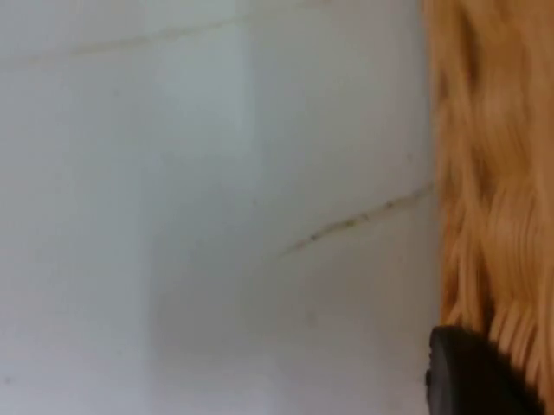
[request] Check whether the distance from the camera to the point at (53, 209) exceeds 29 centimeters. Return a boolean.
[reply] False
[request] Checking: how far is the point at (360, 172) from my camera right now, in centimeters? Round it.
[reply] 14
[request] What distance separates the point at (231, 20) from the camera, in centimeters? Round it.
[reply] 13
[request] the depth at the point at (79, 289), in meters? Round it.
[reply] 0.12
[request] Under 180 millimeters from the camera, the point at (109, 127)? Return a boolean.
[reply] True
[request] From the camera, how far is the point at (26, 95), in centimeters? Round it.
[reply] 12
